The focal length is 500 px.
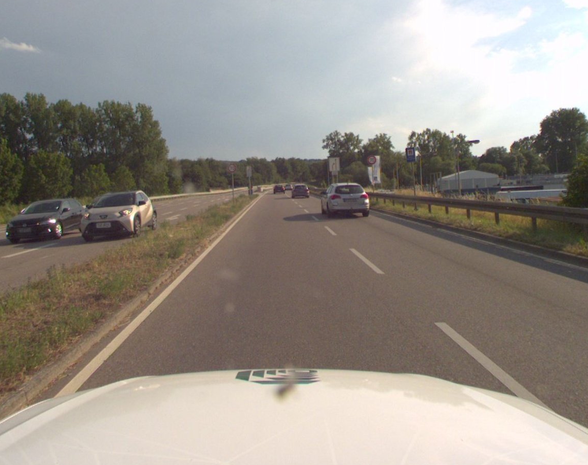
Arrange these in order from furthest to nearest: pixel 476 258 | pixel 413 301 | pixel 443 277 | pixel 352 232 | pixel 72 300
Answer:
pixel 352 232 > pixel 476 258 > pixel 443 277 > pixel 413 301 > pixel 72 300

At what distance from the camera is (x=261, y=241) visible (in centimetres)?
1361

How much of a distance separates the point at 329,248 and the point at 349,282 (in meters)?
4.02

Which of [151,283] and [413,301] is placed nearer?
[413,301]

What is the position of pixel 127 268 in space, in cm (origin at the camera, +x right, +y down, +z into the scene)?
(-282, 58, 829)

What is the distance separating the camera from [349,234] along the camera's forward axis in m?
14.9

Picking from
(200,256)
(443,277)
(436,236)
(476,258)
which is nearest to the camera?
(443,277)

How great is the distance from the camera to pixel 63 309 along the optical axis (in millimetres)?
5712

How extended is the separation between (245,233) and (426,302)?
1006 cm

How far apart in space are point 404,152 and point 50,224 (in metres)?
14.6

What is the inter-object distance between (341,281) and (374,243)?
4958 mm

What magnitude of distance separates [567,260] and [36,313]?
865 centimetres

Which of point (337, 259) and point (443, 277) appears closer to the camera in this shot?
point (443, 277)

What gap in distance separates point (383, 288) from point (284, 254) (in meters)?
4.02

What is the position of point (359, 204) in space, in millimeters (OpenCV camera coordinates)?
(2614, -1184, 20559)

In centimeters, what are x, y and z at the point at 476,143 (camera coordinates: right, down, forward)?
(1203, -592, 3351)

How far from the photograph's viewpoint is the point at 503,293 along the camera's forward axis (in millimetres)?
6875

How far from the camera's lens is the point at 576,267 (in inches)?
342

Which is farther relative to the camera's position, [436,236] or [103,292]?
[436,236]

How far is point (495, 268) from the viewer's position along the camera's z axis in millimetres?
8721

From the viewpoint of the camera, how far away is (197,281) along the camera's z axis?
8.04 m

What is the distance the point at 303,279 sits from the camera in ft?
26.5

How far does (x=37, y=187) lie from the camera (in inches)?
2613
